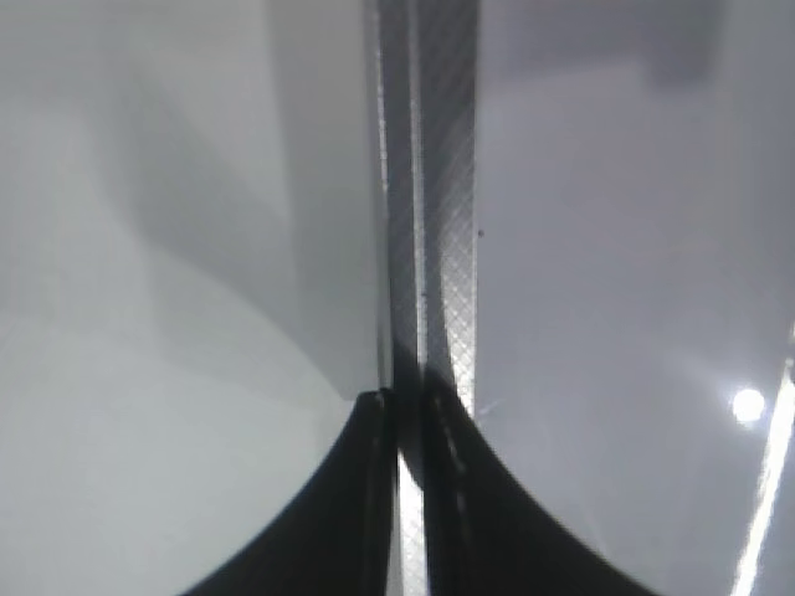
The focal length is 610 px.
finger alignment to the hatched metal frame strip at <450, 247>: right: 0.01 meters; up: 0.04 meters
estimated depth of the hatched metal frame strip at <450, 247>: 0.12 meters
